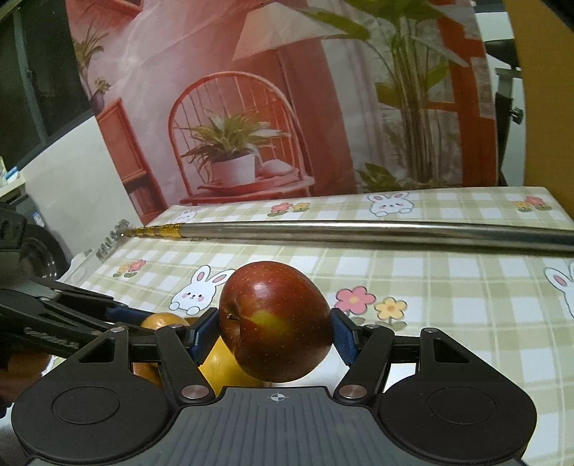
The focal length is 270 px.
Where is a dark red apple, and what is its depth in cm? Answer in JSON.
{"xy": [274, 321], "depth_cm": 10.9}
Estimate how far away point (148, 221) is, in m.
1.04
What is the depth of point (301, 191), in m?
0.75
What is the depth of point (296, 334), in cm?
11.0
